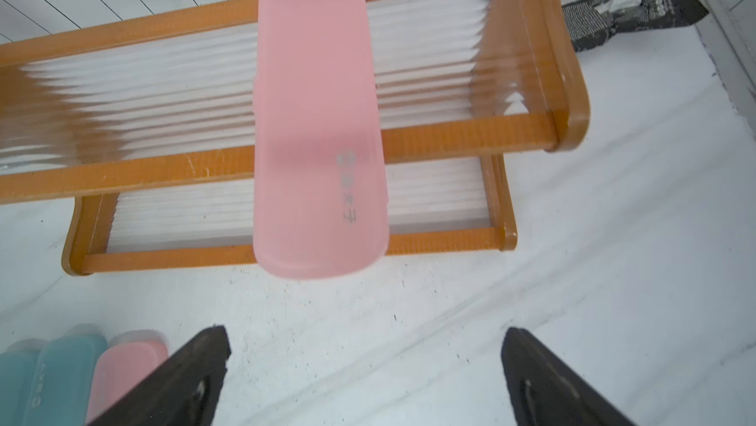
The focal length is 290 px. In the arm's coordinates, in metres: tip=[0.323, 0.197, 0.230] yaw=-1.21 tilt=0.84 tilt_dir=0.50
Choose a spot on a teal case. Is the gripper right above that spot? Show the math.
Teal case: pixel (63, 376)
Spot straight below the gripper: (401, 313)
Error right in the picture ≈ -0.360 m
Error up in the picture ≈ -0.061 m
Picture right, in the arm's axes = (cos(yaw), sin(yaw)) = (cos(-1.21), sin(-1.21)) = (0.353, -0.936)
Picture up, in the arm's axes = (-sin(yaw), cos(yaw)) = (0.936, 0.353)
Move = error right · picture right + error up · picture up = -0.360 · (0.353, -0.936) + (-0.061) · (0.936, 0.353) = (-0.184, 0.315) m
Goal = tip + move = (0.323, 0.197) + (-0.184, 0.315) = (0.139, 0.512) m
Length of the move = √((-0.184)² + 0.315²) = 0.365 m
Lined up (within 0.02 m)? 0.365 ≥ 0.02, so no
